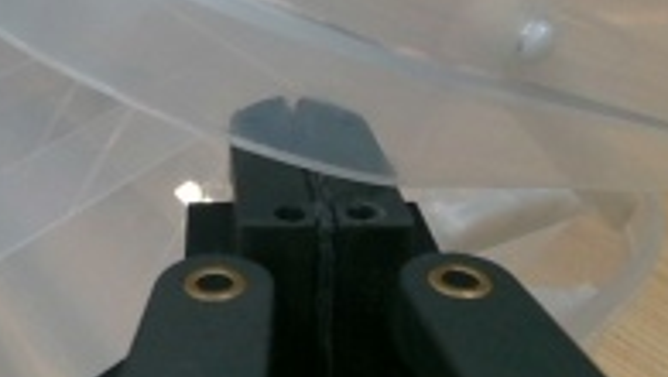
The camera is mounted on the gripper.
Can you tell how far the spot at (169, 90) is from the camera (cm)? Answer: 9.7 cm.
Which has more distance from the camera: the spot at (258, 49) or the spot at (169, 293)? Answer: The spot at (258, 49).
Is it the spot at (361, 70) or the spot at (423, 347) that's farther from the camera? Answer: The spot at (361, 70).
